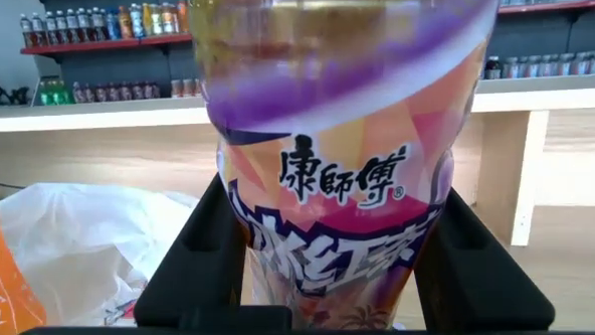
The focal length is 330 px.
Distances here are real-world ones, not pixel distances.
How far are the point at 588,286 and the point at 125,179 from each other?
2.152 feet

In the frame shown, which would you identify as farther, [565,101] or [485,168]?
[485,168]

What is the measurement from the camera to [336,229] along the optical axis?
76 millimetres

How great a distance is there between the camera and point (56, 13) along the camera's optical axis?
6.147 ft

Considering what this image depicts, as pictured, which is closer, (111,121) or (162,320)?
(162,320)

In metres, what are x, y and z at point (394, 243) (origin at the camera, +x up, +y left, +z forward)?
(-0.019, -0.023, 0.080)

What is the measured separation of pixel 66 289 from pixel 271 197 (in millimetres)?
376

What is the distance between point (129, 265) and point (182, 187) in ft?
0.664

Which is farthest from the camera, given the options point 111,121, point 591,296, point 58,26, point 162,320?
point 58,26

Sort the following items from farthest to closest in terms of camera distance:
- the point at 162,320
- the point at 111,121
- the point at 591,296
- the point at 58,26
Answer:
the point at 58,26 → the point at 111,121 → the point at 591,296 → the point at 162,320

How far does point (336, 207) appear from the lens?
0.073m

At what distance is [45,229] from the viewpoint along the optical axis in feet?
1.153

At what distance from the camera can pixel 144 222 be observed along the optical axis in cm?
39.6

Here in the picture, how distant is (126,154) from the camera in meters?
0.571

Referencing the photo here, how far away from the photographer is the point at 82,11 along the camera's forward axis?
1.826m

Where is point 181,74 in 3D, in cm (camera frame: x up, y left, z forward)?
(53.6, 67.5, 192.9)

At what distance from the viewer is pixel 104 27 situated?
6.061 ft

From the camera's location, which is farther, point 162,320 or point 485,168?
point 485,168

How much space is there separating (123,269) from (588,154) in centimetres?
59.6

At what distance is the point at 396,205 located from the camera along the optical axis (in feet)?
0.242

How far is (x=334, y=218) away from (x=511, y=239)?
41.5 centimetres

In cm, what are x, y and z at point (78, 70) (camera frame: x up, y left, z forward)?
(57.7, 130.6, 197.9)
